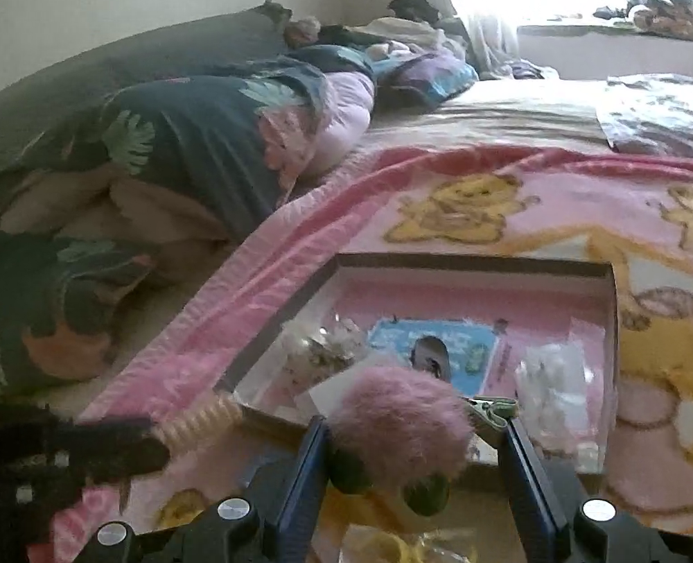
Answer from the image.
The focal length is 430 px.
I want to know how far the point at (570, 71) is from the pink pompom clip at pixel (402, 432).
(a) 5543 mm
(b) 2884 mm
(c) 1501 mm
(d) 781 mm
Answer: b
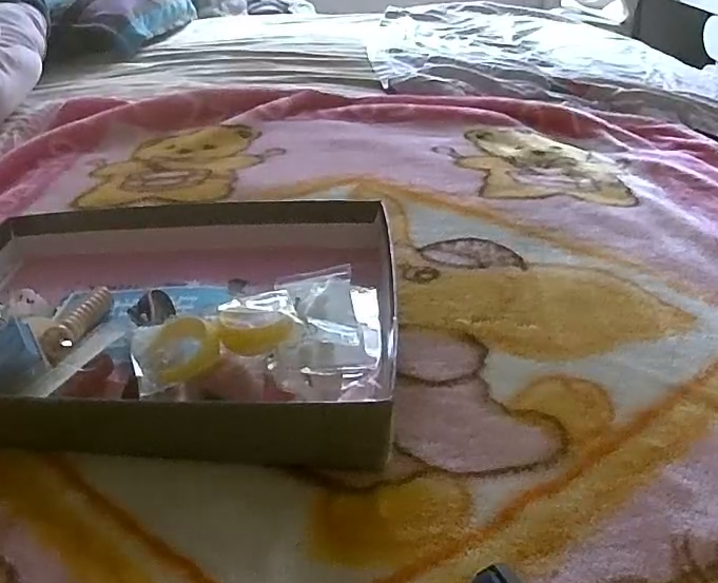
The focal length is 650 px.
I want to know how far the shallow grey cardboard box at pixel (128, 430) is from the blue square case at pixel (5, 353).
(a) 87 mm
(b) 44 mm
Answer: a
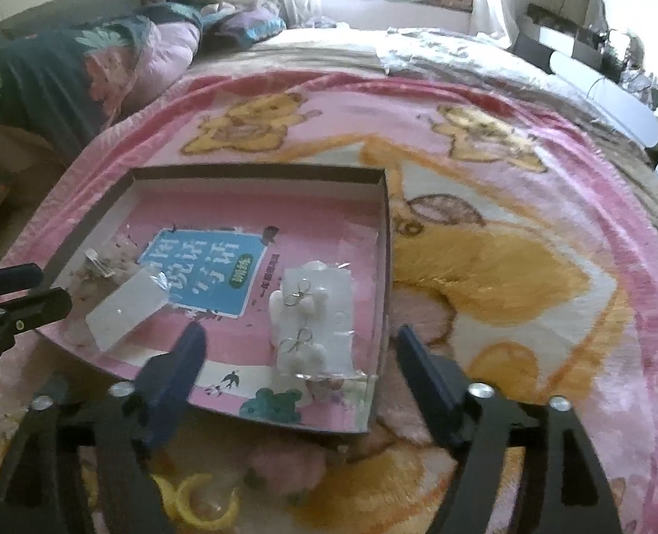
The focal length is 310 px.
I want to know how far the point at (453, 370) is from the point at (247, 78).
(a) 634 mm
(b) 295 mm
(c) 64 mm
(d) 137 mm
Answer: a
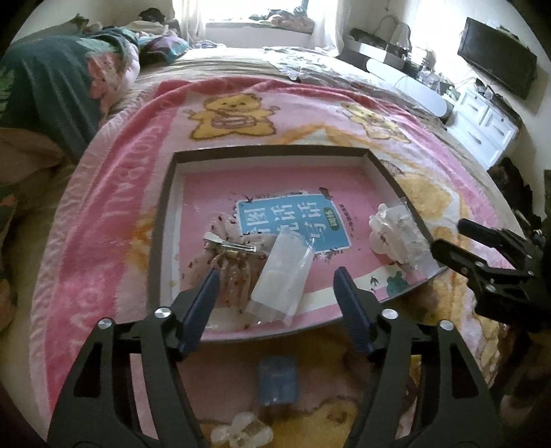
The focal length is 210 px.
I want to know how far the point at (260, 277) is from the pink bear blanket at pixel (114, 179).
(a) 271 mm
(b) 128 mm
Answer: a
